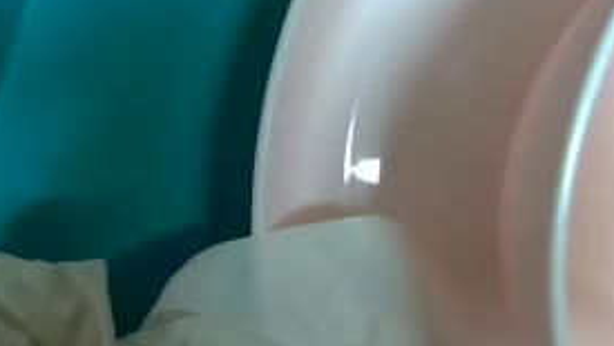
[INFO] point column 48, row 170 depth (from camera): 0.12 m
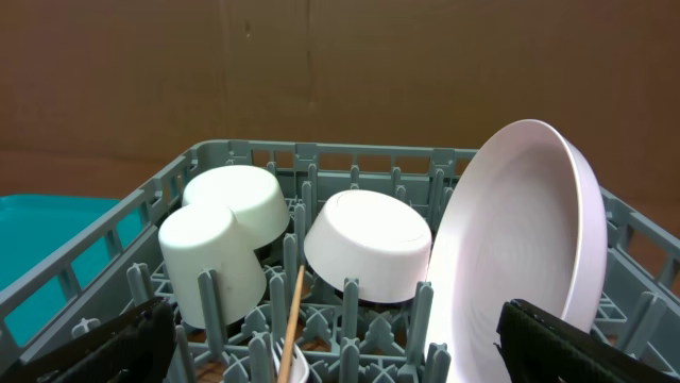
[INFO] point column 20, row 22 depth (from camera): 0.61 m
